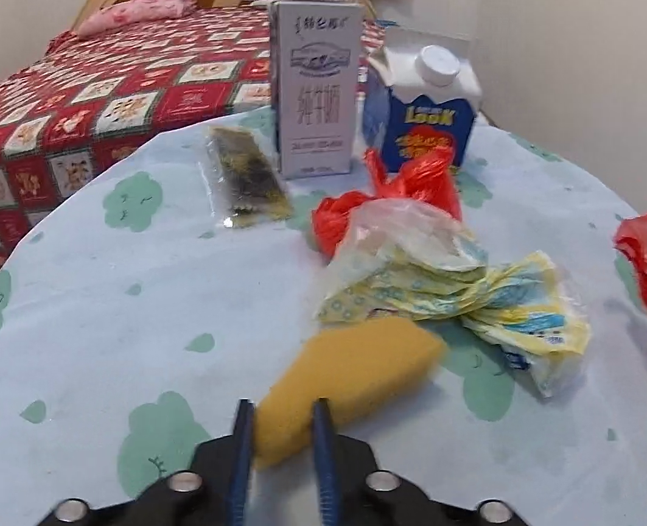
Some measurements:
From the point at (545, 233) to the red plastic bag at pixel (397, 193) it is 14 centimetres.
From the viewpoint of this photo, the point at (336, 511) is 7 centimetres away.
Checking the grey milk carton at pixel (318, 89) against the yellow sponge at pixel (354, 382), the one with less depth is the yellow sponge.
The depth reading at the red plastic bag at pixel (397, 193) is 19 centimetres.
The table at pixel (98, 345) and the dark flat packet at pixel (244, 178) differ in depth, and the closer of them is the table.
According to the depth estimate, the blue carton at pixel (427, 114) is 26 centimetres from the camera.
